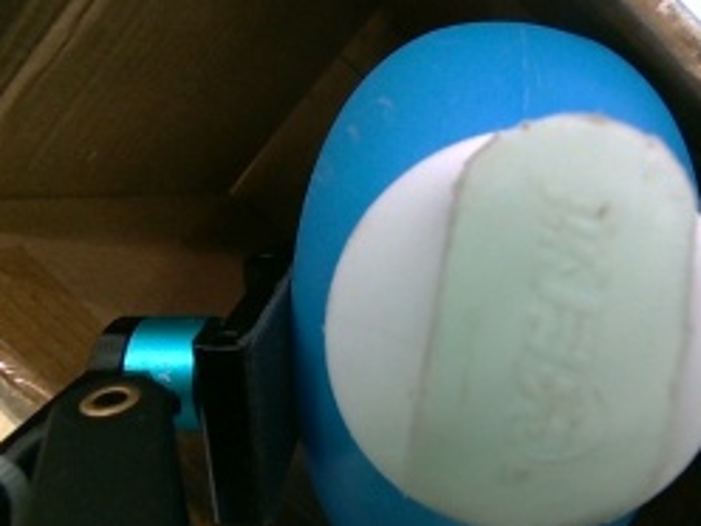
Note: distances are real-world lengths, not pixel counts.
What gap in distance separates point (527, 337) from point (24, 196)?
114 millimetres

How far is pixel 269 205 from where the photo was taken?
0.804ft

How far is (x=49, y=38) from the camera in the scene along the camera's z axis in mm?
102

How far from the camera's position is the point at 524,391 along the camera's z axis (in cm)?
6.1

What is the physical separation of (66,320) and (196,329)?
4.6 centimetres

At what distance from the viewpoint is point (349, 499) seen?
8.6cm

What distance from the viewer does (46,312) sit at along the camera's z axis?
0.383ft

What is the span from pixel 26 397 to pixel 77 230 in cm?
6.1

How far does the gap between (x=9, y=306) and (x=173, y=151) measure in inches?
3.08

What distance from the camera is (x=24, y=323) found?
110 mm

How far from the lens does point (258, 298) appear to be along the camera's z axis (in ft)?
0.289

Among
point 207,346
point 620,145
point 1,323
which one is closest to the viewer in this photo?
point 620,145

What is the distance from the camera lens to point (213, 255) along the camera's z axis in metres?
0.189

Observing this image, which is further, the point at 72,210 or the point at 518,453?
the point at 72,210

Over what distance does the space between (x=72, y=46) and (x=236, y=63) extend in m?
0.064

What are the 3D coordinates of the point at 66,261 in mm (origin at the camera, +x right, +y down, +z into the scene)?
(-57, 0, 132)

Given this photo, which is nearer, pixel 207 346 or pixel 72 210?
pixel 207 346

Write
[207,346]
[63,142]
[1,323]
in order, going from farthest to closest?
[63,142]
[1,323]
[207,346]

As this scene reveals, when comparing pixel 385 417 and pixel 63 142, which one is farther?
pixel 63 142

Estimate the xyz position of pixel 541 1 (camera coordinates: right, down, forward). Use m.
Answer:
(0.026, -0.035, 0.080)

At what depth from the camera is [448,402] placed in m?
0.063

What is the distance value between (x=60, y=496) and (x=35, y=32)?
71 mm

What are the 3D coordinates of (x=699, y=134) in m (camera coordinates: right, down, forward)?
(0.042, -0.015, 0.069)
